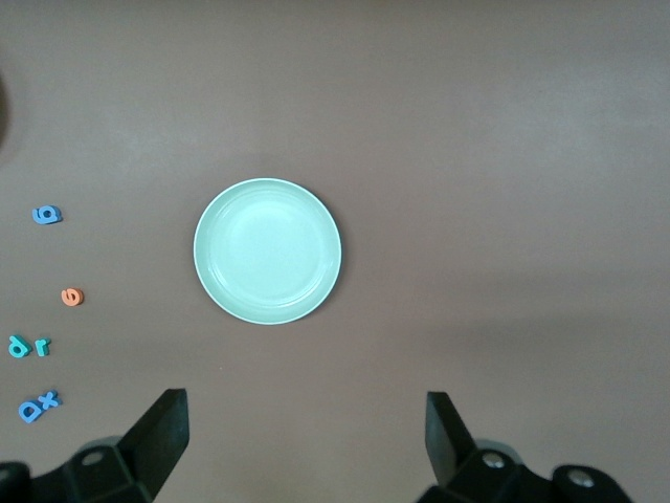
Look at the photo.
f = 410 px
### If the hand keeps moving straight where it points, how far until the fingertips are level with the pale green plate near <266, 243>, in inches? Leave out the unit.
16.0

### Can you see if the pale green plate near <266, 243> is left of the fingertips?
Yes

